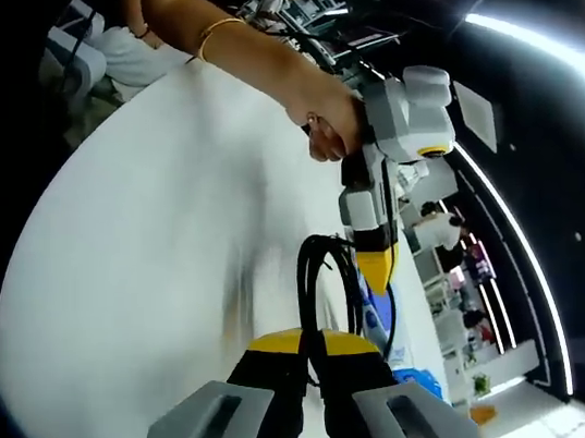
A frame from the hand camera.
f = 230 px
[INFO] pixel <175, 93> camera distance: 18.1 cm
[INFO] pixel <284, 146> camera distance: 33.6 cm
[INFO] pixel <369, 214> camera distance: 15.4 cm
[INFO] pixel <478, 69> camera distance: 197.8 cm
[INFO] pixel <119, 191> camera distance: 10.6 cm
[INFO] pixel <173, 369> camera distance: 8.7 cm
